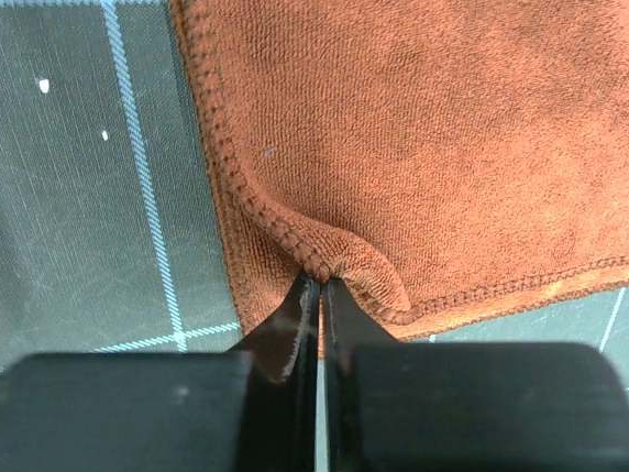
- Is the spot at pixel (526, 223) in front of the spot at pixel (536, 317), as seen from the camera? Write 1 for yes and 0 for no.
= 1
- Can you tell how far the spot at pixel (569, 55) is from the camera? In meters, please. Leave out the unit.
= 0.140
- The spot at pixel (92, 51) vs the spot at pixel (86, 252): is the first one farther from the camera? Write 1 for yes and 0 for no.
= 0
